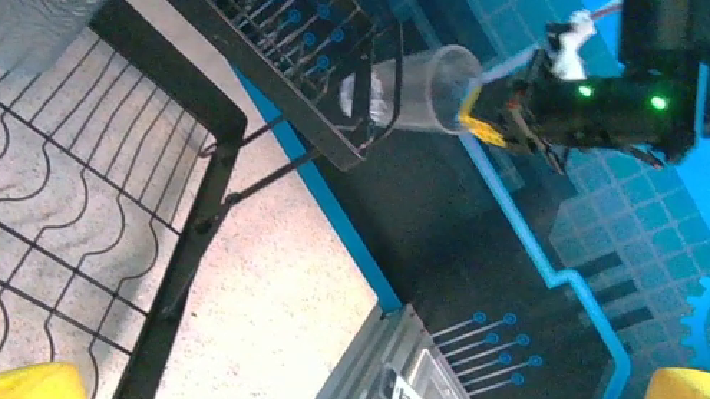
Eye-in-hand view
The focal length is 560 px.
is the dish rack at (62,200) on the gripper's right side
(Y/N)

N

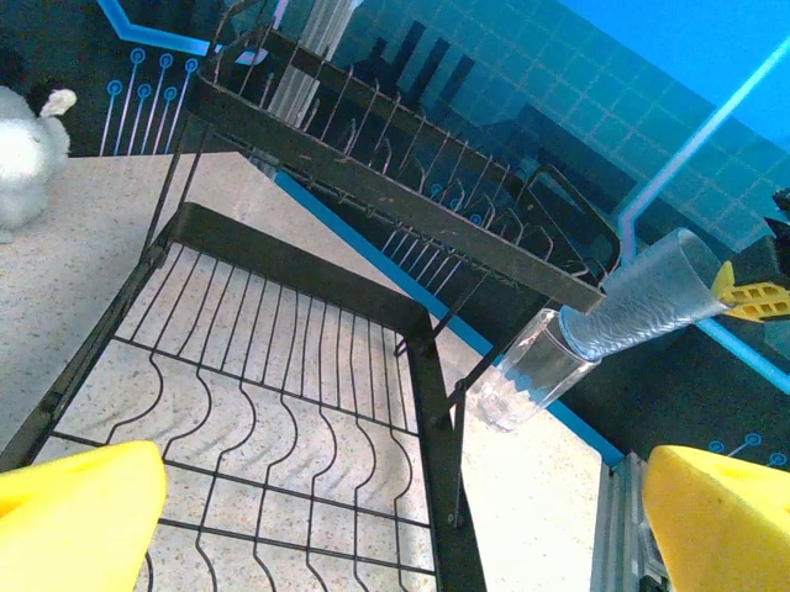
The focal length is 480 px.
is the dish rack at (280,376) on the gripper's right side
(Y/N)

N

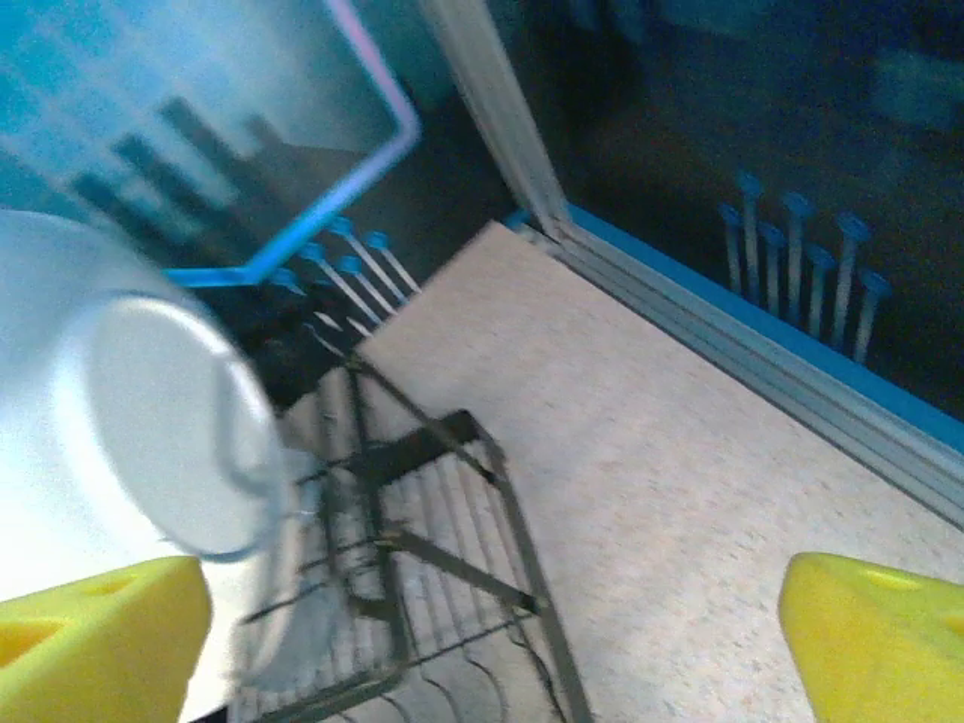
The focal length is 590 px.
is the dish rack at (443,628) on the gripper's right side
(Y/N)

N

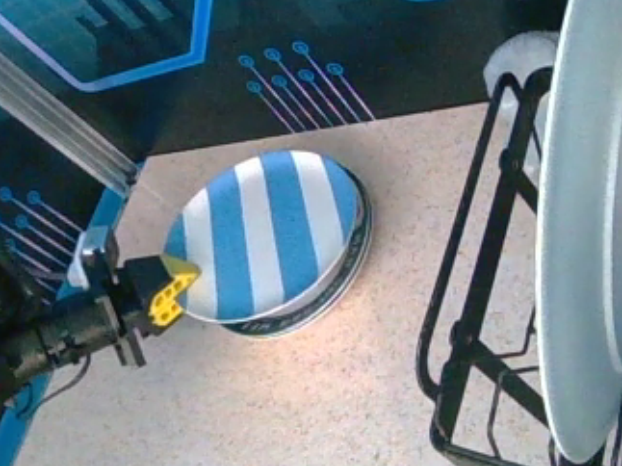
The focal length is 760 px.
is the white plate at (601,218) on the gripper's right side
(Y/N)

Y

